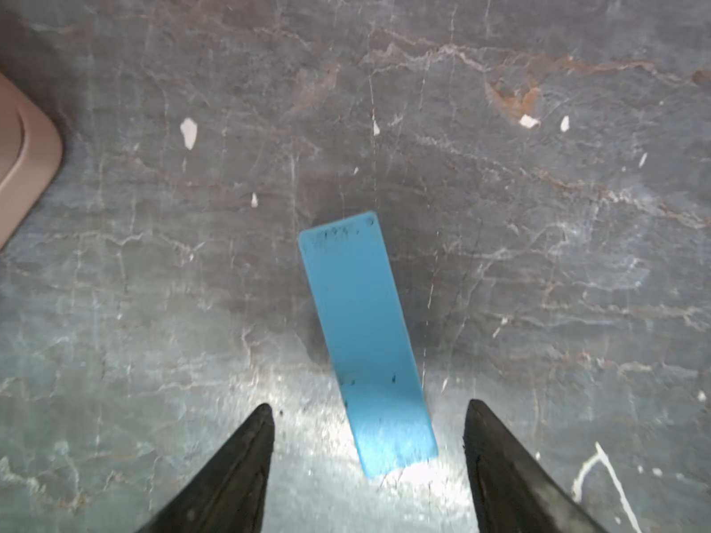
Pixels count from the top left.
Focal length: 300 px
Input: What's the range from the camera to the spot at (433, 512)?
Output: 125 millimetres
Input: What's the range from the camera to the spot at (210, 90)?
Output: 112 millimetres
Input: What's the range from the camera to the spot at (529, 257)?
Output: 113 millimetres
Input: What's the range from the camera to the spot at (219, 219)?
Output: 116 millimetres
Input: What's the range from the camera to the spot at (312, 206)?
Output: 114 millimetres
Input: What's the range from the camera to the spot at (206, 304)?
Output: 120 millimetres
